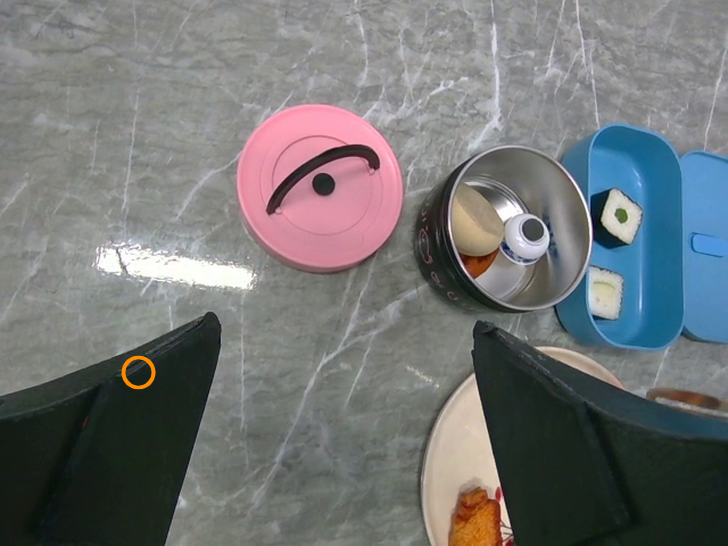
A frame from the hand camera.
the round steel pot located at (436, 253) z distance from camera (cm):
31.2
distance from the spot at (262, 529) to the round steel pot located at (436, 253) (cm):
22.3
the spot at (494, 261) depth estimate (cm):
36.0
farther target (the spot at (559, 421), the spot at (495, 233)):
spot at (495, 233)
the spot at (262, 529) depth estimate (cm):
30.0
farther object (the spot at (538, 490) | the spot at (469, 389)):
spot at (469, 389)
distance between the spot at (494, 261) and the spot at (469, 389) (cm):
10.4
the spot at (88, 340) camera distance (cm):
28.5
